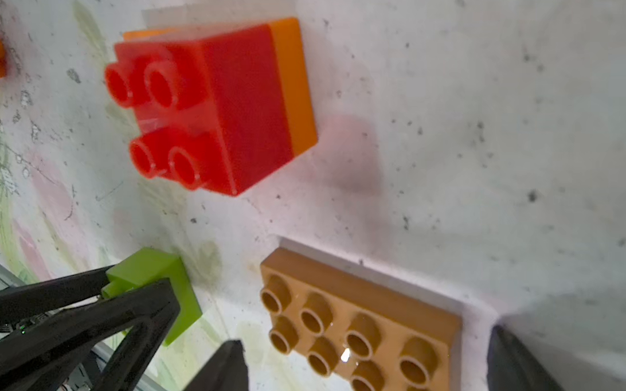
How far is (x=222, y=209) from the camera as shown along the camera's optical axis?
0.492 feet

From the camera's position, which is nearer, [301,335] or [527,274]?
[527,274]

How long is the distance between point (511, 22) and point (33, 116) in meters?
0.251

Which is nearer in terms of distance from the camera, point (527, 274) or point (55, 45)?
point (527, 274)

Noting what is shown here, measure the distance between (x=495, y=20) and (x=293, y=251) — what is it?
93mm

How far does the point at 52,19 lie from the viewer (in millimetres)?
168

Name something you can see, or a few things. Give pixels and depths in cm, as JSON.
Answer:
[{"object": "brown brick", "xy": [414, 315], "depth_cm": 10.4}]

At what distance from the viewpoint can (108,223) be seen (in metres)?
0.228

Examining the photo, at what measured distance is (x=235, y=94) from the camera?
81mm

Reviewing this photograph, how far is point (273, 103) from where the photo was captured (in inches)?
3.53

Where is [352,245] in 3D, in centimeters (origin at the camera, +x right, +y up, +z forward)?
(1.2, -1.3, 11.4)

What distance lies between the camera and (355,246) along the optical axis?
114 mm

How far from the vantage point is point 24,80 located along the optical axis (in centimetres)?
21.5

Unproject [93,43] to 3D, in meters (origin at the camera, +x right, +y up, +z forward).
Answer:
(-0.084, 0.056, 0.156)

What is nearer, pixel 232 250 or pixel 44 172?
pixel 232 250

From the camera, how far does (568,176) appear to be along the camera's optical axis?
6.8 cm

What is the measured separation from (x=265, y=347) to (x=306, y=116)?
0.111m

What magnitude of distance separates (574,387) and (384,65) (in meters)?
0.082
